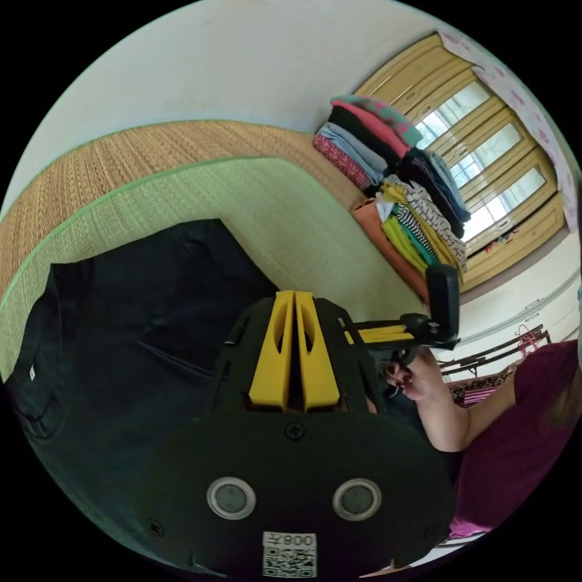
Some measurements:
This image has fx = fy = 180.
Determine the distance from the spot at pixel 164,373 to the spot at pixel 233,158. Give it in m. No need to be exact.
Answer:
0.45m
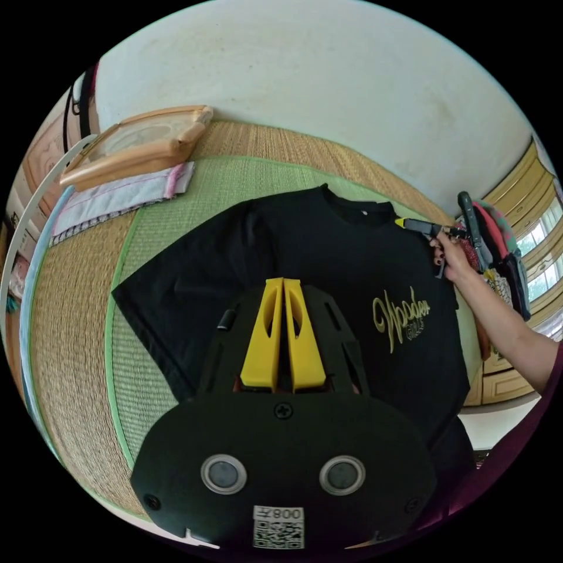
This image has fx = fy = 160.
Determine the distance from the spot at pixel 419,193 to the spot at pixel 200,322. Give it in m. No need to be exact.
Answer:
1.21m
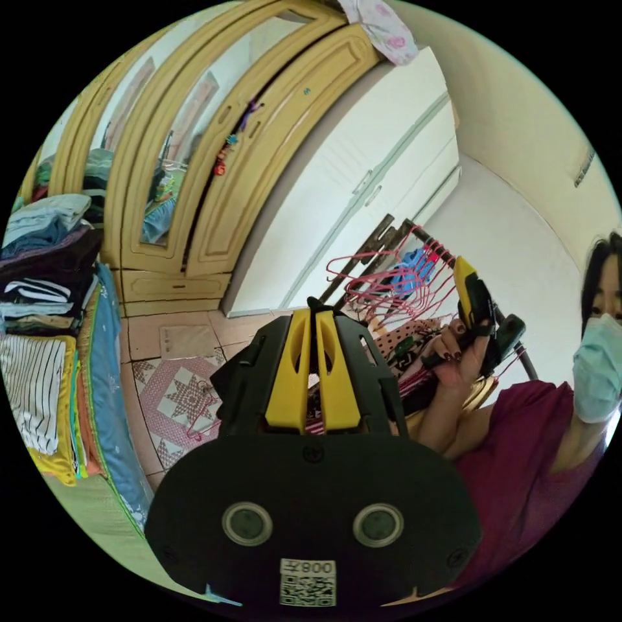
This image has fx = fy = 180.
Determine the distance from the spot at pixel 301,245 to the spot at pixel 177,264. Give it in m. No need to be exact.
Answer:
1.09m
